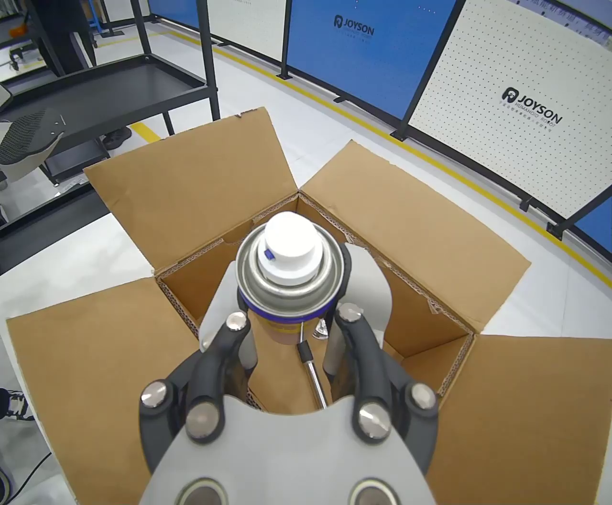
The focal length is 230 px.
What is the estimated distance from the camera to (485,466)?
0.517 feet

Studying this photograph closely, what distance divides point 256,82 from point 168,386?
2882mm

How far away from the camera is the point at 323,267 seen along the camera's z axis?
3.43 inches

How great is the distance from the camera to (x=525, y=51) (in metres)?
1.229

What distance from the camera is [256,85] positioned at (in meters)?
2.232

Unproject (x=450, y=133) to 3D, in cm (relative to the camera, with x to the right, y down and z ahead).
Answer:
(121.7, -97.9, 179.3)

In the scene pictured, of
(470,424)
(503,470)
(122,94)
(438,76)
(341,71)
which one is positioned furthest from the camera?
(341,71)

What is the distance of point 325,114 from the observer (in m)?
2.095

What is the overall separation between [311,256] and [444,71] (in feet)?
7.417

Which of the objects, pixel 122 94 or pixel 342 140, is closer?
pixel 122 94

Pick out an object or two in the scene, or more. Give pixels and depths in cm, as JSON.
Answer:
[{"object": "box", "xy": [192, 192], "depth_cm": 26.4}, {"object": "rod", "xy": [312, 370], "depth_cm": 34.8}, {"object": "spray can", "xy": [289, 260], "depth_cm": 7.5}]

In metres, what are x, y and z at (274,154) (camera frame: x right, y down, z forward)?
(-0.037, -0.138, 0.320)

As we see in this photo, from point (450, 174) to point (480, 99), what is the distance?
560 mm

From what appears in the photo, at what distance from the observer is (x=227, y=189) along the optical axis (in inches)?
11.31

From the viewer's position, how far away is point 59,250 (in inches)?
16.71

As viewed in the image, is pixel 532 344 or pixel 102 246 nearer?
pixel 532 344

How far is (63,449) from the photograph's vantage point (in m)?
0.130

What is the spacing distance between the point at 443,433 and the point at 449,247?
204 mm
